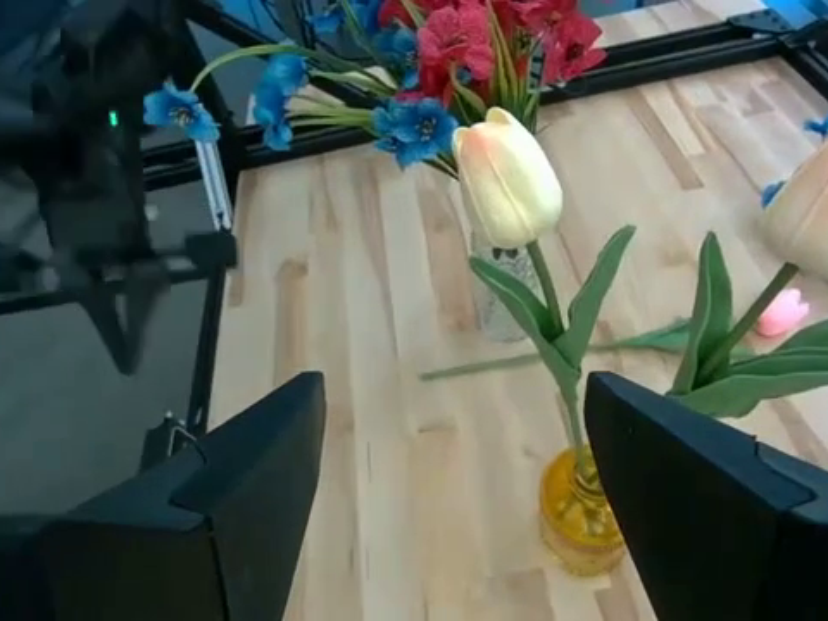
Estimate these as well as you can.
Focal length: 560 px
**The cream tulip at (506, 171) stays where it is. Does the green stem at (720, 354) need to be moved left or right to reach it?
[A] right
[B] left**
B

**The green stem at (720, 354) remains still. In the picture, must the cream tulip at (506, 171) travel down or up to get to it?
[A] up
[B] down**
B

